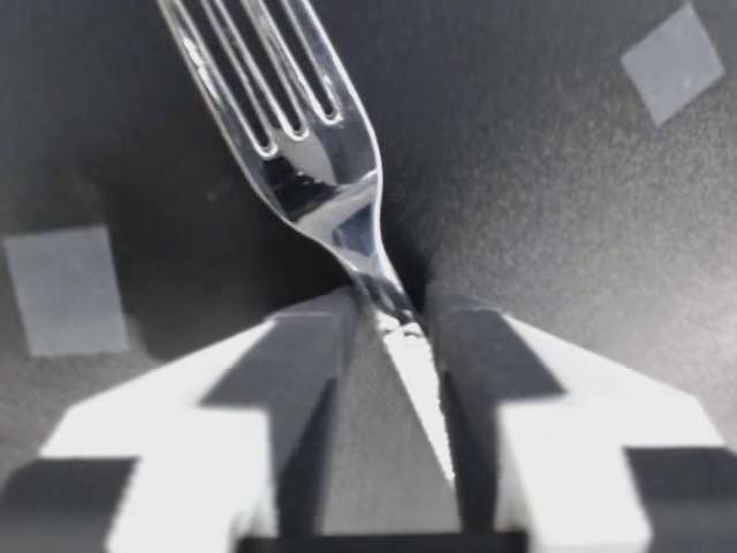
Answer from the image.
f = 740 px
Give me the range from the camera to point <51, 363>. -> 0.144 m
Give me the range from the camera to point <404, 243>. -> 0.147 m
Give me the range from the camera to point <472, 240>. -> 0.150 m
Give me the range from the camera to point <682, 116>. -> 0.148 m
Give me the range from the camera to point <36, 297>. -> 0.138 m
